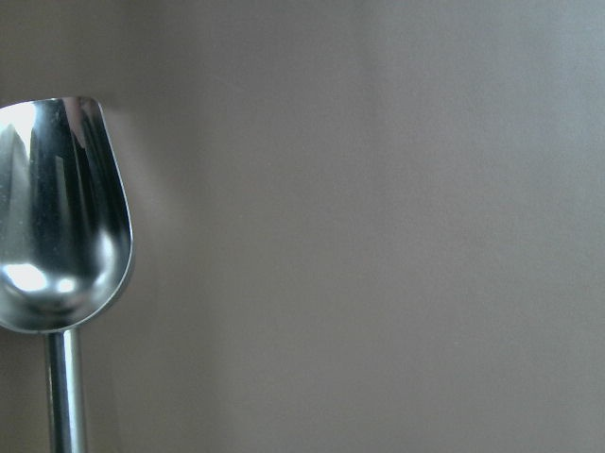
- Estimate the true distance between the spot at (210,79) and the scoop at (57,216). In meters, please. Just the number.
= 0.128
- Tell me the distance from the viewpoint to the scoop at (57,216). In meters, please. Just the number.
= 0.264
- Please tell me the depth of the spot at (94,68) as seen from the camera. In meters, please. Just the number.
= 0.283
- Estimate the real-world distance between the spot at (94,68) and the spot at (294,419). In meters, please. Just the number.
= 0.269
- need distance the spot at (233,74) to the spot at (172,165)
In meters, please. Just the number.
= 0.072
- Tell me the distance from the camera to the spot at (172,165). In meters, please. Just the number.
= 0.288
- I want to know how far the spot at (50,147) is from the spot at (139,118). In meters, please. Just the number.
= 0.056
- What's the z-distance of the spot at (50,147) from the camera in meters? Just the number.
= 0.266
